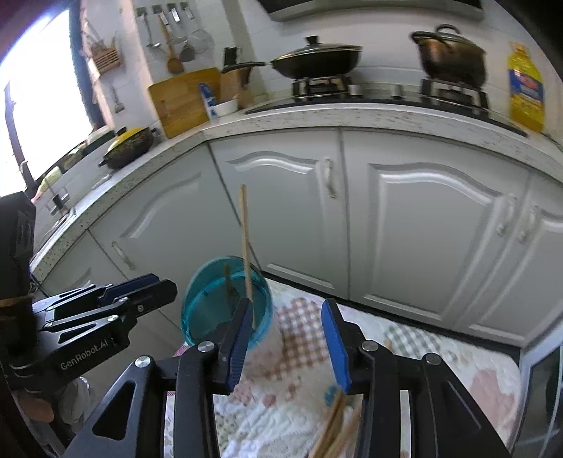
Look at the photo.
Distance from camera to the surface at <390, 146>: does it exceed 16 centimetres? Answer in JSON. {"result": true}
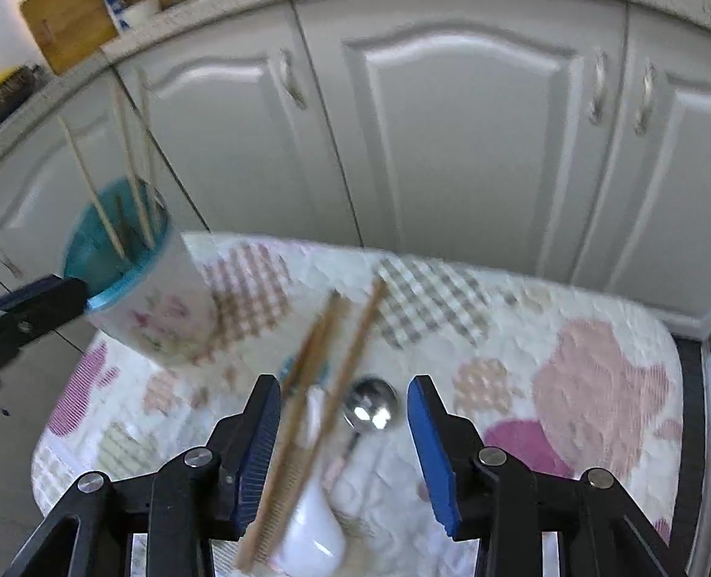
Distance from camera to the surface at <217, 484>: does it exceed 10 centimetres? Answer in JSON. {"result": false}
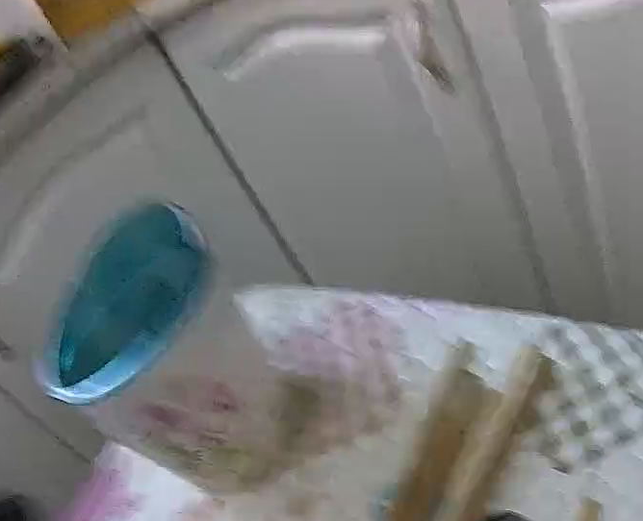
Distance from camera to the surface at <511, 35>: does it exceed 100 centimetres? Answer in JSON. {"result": false}
